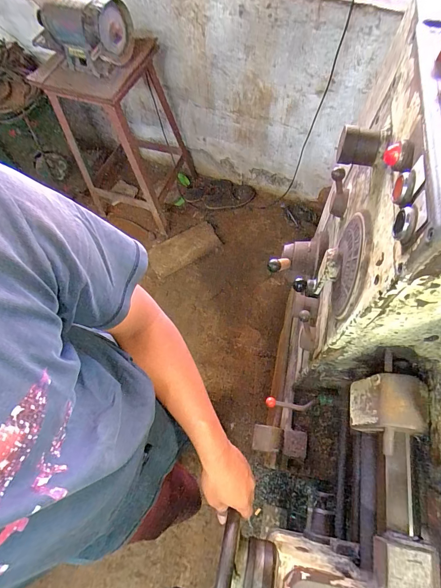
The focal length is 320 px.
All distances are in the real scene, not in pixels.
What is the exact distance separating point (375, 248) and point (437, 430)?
309mm

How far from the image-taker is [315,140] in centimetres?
151.2

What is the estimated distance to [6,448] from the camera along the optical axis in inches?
9.15

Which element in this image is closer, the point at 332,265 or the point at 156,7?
the point at 332,265

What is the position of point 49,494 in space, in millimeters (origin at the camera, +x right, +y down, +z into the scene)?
(-134, 160, 262)

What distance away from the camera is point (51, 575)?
1.13 metres

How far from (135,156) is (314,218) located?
39.50 inches

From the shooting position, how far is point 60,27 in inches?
50.22

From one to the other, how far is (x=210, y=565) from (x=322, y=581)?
96.4 centimetres

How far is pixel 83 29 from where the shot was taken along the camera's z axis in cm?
125.8

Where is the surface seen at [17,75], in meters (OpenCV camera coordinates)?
(-0.924, -0.998, 1.586)

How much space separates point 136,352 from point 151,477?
231 millimetres

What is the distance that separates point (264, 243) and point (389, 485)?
1.49 m

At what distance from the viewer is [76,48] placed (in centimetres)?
129.5

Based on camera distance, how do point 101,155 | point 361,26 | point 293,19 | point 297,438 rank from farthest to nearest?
point 101,155, point 293,19, point 361,26, point 297,438

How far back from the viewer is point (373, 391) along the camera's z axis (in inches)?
19.82

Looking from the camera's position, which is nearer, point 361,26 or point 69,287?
point 69,287

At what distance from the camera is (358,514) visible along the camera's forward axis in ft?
1.91

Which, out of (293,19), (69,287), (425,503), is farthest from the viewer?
(293,19)

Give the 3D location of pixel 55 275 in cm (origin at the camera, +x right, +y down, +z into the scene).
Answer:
(-13.8, -1.5, 28.4)

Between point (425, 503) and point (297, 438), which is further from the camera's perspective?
point (297, 438)

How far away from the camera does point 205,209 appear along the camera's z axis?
196.8 centimetres

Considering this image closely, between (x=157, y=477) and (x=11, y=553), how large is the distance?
321 mm
